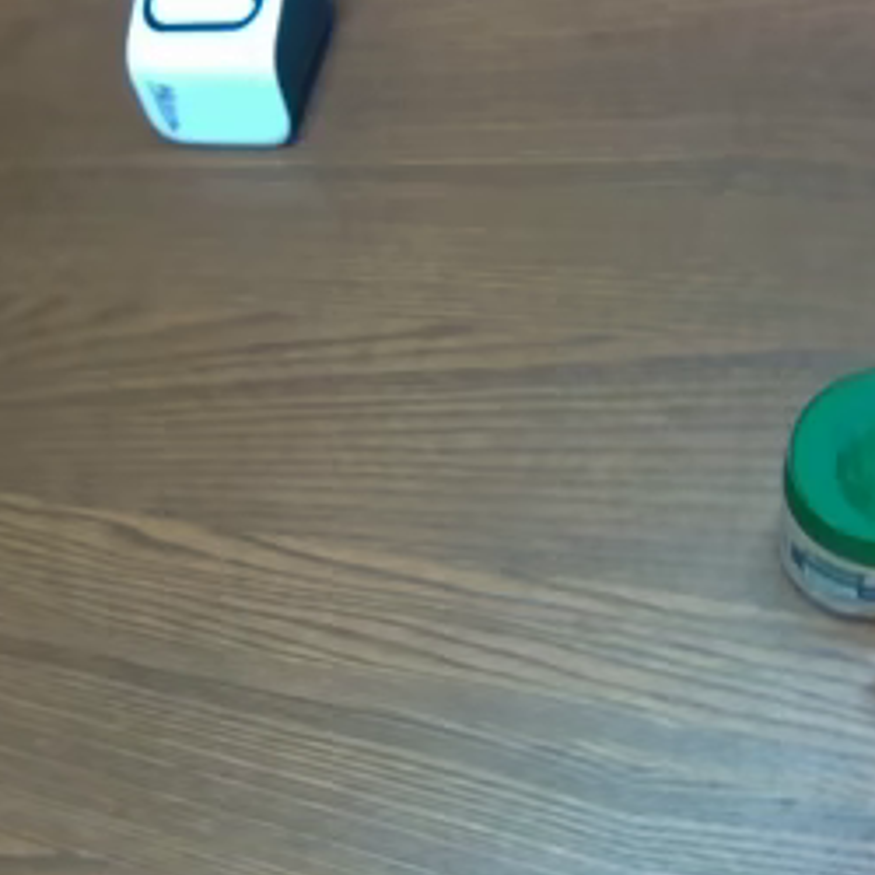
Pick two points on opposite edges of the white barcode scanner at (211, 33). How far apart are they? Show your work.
Physical size: about 10.6 cm
Opposite edges: (131, 33), (327, 33)
Size in pixels = 327 - 131 = 196 px
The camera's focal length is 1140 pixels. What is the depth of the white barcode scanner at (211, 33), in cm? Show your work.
Depth = focal length * physical size / size in pixels = 1140 * 10.6 / 196 = 61.7 cm
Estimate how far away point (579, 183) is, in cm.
55.6
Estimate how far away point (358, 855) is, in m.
0.47
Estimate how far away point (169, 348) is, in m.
0.60
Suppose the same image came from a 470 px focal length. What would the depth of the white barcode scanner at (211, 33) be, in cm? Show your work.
Depth = focal length * physical size / size in pixels = 470 * 10.6 / 196 = 25.4 cm
